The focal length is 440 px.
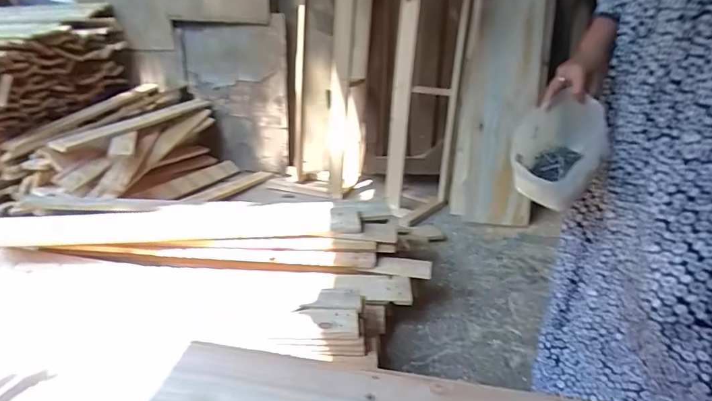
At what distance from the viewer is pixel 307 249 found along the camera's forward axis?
1.388 meters

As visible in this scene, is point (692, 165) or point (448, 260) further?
point (448, 260)

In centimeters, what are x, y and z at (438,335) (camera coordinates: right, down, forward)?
(24.8, 40.5, 135.2)

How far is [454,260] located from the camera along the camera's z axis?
6.120 feet

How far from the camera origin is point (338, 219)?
1448mm

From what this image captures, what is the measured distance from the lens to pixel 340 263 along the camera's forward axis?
1392 millimetres

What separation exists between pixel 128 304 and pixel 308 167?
1615 mm

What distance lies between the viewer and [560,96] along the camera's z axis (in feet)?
2.934

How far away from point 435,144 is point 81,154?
1891 mm

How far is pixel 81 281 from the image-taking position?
4.518ft

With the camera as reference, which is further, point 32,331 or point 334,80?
point 334,80

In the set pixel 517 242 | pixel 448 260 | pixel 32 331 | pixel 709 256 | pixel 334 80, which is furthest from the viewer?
pixel 334 80

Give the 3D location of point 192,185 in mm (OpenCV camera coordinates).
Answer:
(-931, -86, 2479)

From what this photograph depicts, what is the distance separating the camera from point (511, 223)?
2.327 metres

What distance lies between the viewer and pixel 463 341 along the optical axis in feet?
4.414

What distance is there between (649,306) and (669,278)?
0.195 feet

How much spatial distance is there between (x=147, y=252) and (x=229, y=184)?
3.484 ft

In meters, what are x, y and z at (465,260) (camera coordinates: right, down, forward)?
(0.456, 0.251, 1.870)

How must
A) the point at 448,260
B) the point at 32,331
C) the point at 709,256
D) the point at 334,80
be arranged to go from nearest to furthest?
the point at 709,256, the point at 32,331, the point at 448,260, the point at 334,80

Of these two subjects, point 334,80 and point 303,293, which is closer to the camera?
point 303,293

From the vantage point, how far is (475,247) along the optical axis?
6.620 ft

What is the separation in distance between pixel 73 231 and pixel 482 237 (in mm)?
1696

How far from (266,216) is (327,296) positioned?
16.24 inches
